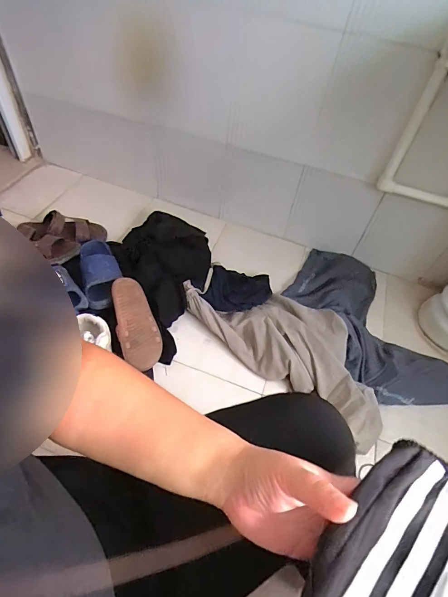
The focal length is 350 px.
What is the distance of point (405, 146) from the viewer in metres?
0.900

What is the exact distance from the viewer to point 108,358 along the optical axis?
0.337 meters

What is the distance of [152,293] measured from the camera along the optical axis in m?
1.007

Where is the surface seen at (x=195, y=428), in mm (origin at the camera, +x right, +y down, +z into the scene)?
(-25, 112, 297)

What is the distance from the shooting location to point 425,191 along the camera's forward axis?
0.984 metres

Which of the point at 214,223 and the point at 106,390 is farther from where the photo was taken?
the point at 214,223

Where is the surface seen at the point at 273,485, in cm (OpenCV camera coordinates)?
(3.5, 13.2, 24.3)

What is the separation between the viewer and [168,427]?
0.294 m

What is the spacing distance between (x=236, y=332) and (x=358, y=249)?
566 millimetres

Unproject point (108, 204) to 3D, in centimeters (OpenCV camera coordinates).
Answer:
(-44.9, -36.8, 134.5)

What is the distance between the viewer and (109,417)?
303mm

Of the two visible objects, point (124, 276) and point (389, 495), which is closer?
point (389, 495)

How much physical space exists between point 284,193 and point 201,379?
2.281ft

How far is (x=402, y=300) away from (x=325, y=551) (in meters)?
1.095

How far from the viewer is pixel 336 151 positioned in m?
1.017

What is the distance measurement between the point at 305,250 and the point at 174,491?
3.546ft

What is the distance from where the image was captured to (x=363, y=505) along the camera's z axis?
0.241 metres

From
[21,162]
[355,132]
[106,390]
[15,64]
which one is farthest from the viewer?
[21,162]

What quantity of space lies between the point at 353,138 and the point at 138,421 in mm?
978

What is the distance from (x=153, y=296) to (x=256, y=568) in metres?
0.751

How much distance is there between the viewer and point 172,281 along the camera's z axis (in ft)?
3.281

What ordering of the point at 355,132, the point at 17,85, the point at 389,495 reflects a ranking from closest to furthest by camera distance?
the point at 389,495 < the point at 355,132 < the point at 17,85

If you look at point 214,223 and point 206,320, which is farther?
point 214,223
